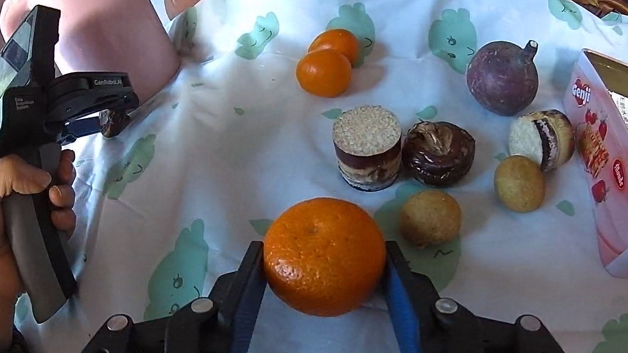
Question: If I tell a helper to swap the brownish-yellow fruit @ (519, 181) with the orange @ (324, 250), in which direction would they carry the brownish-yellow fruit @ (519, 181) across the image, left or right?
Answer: Left

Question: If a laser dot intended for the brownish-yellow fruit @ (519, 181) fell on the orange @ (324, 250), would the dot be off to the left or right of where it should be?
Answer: Left

